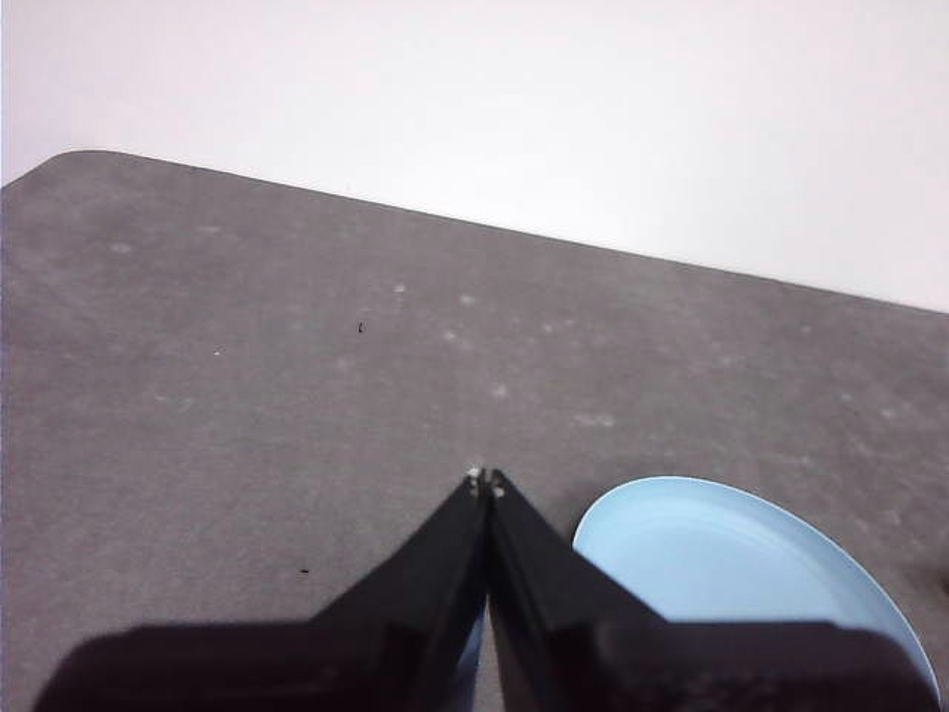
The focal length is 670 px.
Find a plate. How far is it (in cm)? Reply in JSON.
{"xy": [703, 549], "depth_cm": 42.7}
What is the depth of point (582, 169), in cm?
77.4
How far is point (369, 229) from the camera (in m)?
0.722
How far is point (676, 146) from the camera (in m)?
0.765
